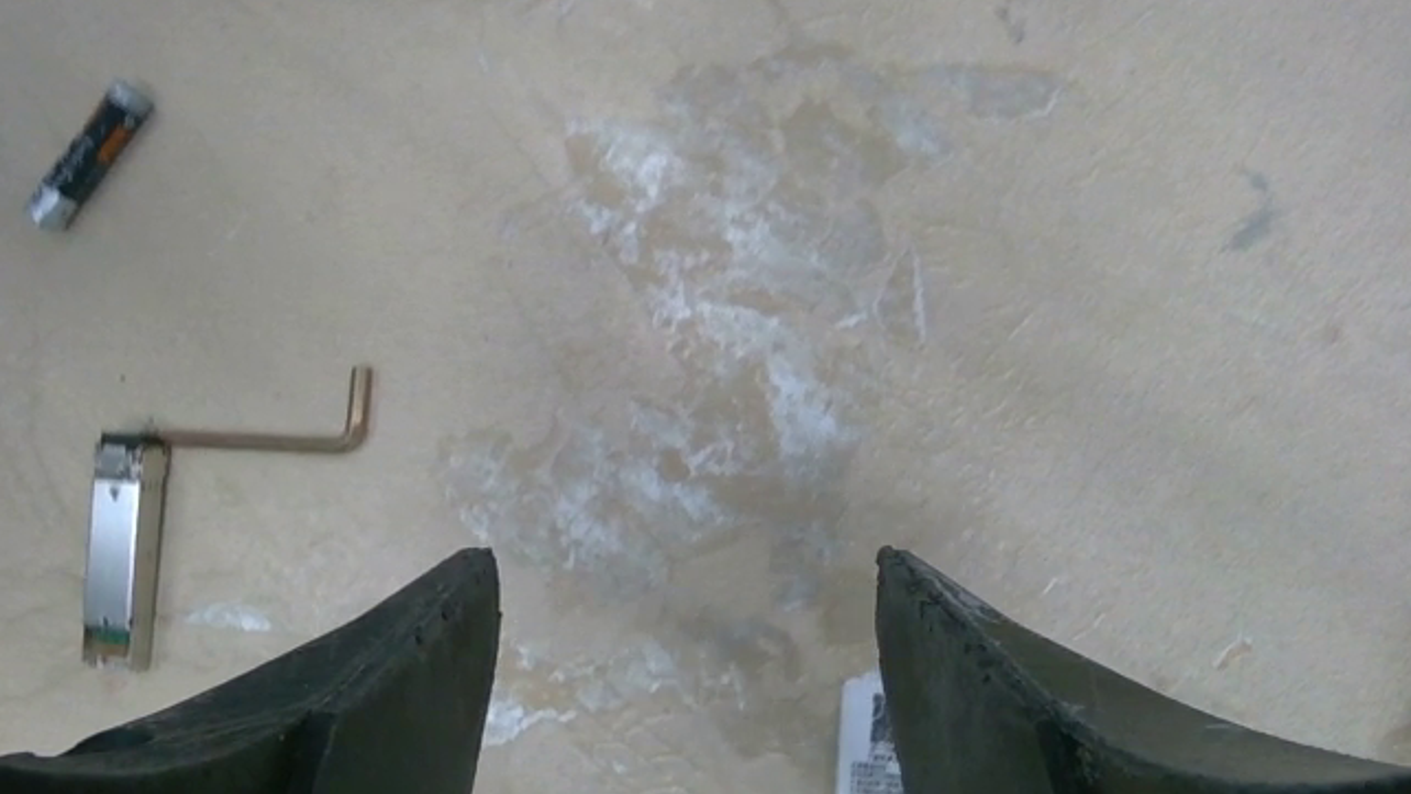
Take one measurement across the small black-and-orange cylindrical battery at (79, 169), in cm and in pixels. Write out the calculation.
True size ≈ 4.4 cm
Opposite edges: (39, 225), (139, 88)
Size in pixels = sqrt((139 - 39)^2 + (225 - 88)^2) = 170 px
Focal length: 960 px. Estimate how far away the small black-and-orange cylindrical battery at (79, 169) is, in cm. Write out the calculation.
Depth = focal length * true size / size in pixels = 960 * 4.4 / 170 = 24.8 cm
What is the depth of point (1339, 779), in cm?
4.3
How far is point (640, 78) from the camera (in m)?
0.233
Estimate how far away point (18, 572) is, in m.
0.246
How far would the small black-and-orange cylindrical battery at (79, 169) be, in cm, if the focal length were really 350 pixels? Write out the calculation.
Depth = focal length * true size / size in pixels = 350 * 4.4 / 170 = 9.1 cm
